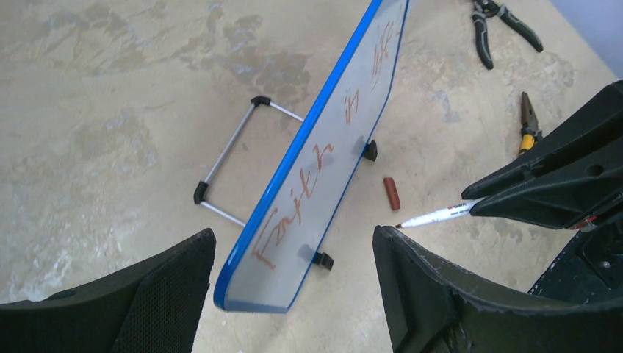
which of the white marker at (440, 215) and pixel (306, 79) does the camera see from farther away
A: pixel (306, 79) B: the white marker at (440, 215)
A
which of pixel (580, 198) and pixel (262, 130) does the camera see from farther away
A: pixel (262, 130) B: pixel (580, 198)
A
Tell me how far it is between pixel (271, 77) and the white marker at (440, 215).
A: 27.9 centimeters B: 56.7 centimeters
A
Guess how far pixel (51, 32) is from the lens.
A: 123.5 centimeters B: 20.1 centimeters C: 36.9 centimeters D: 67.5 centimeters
C
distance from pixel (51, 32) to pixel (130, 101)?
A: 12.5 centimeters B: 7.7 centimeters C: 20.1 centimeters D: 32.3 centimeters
A
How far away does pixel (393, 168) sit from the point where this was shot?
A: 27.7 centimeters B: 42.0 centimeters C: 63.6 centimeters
B
